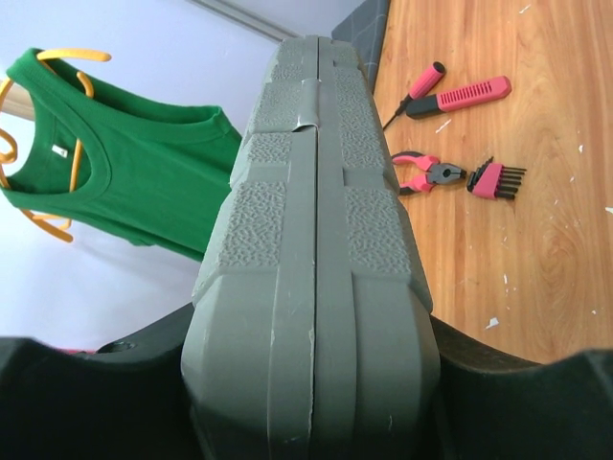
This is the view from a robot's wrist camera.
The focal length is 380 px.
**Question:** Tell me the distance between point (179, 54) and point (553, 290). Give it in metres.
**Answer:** Around 0.814 metres, point to point.

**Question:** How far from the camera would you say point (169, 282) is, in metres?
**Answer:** 0.687 metres.

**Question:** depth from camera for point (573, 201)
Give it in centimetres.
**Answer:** I'd say 30.0 centimetres.

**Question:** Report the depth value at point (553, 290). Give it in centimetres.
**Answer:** Roughly 29.8 centimetres.

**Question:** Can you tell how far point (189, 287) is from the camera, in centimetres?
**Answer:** I'd say 70.1 centimetres.

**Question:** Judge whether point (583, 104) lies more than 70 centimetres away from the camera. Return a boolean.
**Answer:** false

